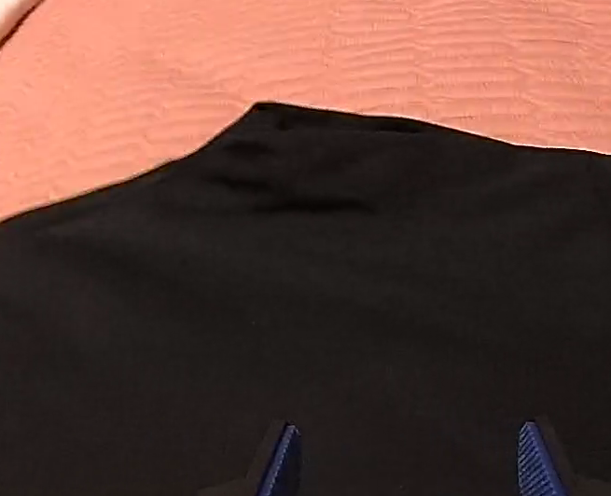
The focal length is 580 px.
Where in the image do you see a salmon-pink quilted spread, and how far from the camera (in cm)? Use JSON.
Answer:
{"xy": [502, 20], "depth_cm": 43.2}

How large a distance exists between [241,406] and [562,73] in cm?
31.2

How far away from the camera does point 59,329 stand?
0.954 feet

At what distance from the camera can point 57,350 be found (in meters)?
0.281

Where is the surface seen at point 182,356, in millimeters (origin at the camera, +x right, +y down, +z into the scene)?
(-58, 49, 260)

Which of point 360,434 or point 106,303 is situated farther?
point 106,303

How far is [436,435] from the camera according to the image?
208mm

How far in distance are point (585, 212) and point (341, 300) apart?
0.418 feet

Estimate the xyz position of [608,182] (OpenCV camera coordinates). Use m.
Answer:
(0.157, -0.037, 0.273)

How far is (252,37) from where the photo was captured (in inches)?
19.30

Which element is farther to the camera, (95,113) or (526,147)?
(95,113)

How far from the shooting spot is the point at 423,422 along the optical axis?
0.213 m

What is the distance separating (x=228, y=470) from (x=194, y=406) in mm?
35

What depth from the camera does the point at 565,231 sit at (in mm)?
256

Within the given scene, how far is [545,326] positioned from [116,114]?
14.78 inches

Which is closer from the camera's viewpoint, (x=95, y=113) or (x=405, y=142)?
(x=405, y=142)

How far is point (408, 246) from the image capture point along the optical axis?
271mm

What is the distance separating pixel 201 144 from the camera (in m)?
0.393
